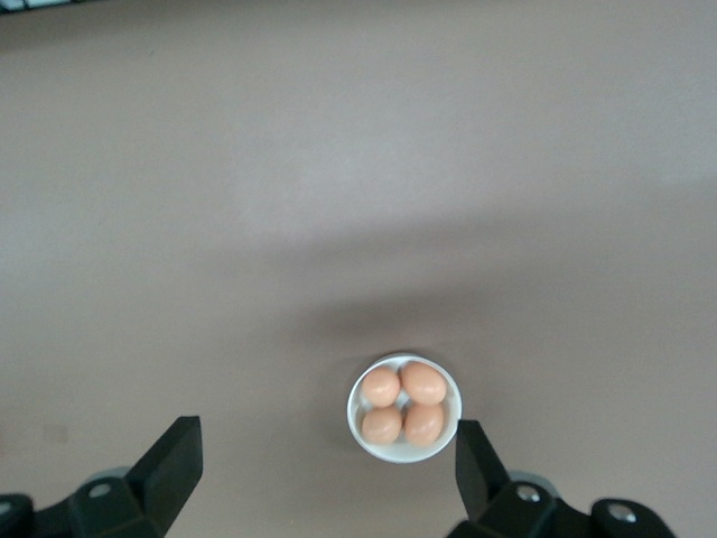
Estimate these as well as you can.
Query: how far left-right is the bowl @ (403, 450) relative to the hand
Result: 6.0 centimetres to the right.
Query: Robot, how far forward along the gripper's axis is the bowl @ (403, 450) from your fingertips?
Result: 29.1 centimetres.
